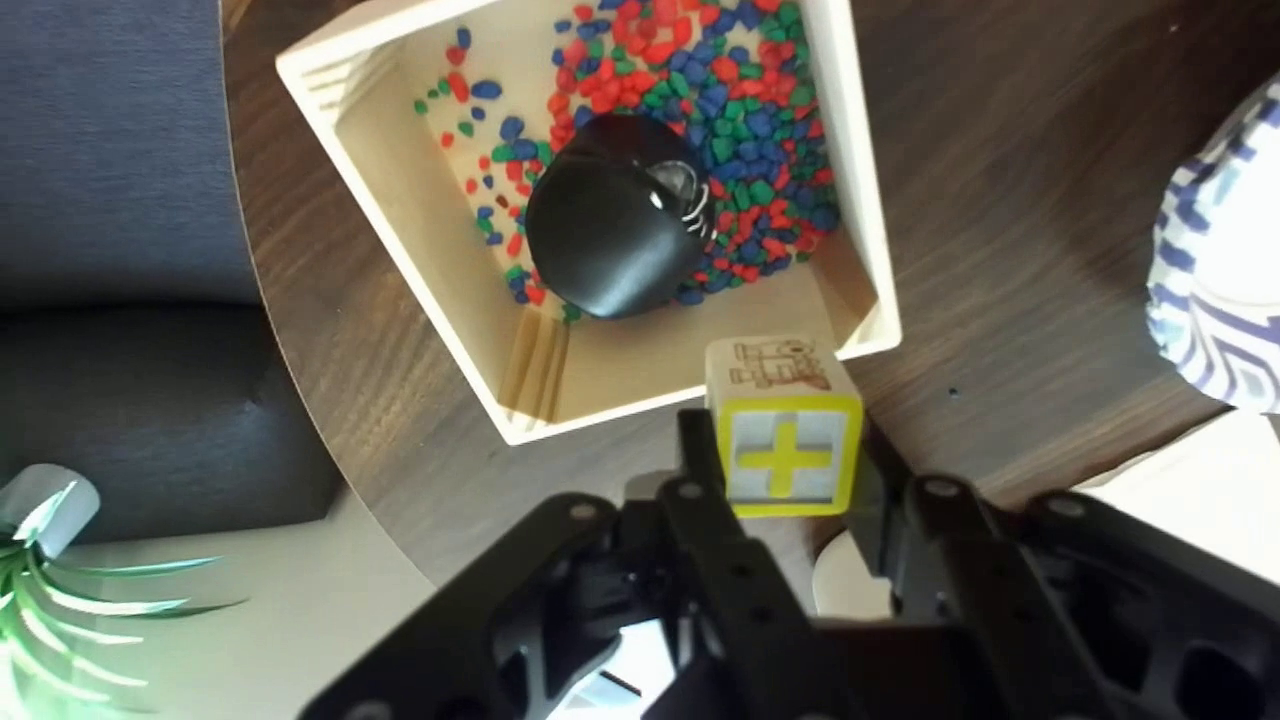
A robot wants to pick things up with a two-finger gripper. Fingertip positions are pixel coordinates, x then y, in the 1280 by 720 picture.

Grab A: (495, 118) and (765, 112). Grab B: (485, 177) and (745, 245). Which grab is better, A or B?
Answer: B

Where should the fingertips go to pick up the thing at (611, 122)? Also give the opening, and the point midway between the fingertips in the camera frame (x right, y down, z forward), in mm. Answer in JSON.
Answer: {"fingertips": [[496, 197], [744, 221]], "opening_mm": 76, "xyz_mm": [-7, -48, 226]}

